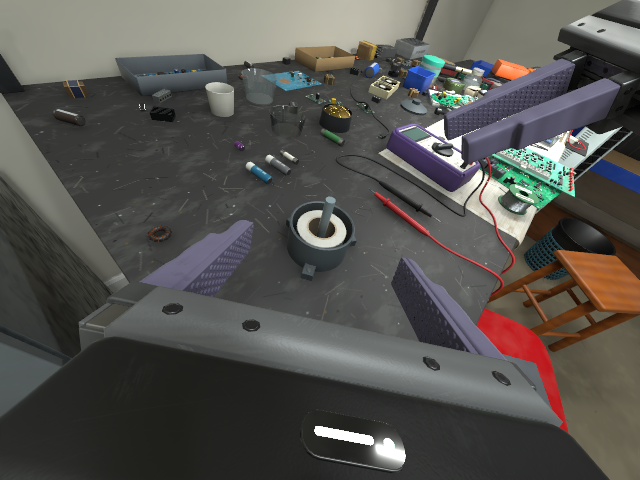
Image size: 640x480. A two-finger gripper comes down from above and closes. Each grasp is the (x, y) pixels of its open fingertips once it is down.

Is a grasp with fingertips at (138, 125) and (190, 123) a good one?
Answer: No

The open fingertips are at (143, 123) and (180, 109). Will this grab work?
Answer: Yes

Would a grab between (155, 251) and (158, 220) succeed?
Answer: Yes

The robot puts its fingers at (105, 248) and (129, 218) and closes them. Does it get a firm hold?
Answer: No

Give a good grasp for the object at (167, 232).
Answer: [[150, 250], [168, 220]]

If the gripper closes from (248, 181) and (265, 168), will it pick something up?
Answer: Yes

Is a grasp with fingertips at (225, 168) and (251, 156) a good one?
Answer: No

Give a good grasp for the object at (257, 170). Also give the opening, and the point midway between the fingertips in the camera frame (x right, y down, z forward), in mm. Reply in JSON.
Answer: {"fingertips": [[249, 182], [266, 168]], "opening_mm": 49, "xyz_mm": [-100, -104, 399]}

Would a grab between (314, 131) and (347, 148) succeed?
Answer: Yes

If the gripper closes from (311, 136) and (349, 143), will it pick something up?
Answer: No

